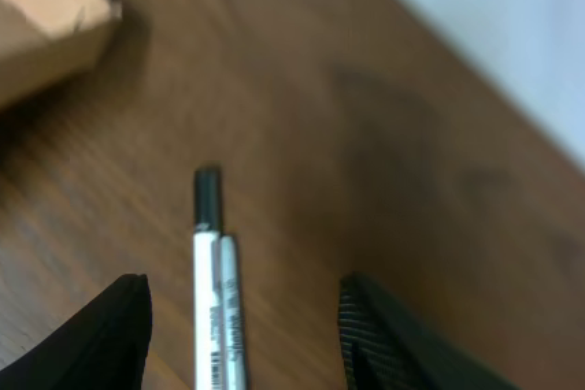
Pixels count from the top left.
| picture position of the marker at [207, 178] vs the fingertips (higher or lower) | higher |
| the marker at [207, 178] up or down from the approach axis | down |
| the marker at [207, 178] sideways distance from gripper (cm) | 2.2 left |
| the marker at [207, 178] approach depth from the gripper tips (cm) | 16.8 |
